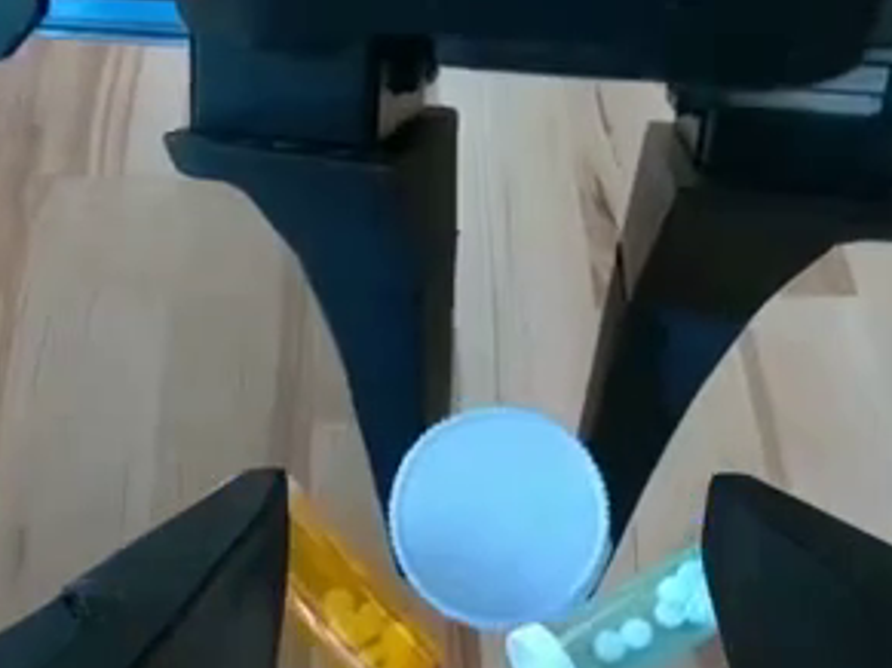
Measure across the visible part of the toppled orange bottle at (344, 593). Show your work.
Real span ≈ 2.1 cm
Edges: (307, 626), (367, 574)
Span in the image = √((367 - 307)² + (626 - 574)²) = 79 px
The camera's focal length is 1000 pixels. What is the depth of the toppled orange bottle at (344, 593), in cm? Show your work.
Distance from the camera = focal length · real span / span in the image = 1000 · 2.1 / 79 = 26.6 cm
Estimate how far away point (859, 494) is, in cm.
29.2
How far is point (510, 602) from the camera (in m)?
0.113
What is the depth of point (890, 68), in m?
0.119
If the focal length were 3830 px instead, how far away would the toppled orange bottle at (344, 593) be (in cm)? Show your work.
Distance from the camera = focal length · real span / span in the image = 3830 · 2.1 / 79 = 101.8 cm
